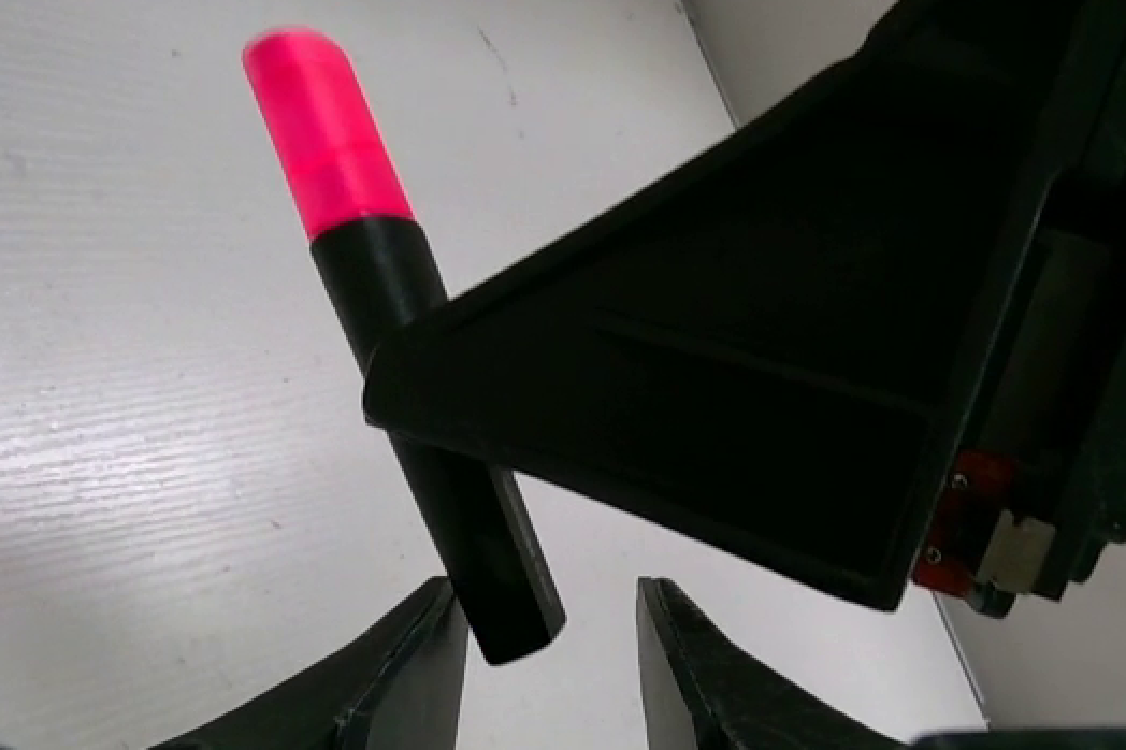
Operator: Would you mind estimating how wide the pink cap @ (334, 160) is?
Robot: 1.6 cm.
Operator: Tell me the actual length of the pink cap @ (334, 160).
Robot: 3.1 cm.
Operator: What's the camera's distance to the pink cap @ (334, 160)?
Robot: 12.9 cm.
Operator: What's the camera's distance to the marker @ (368, 246)?
Robot: 12.8 cm.
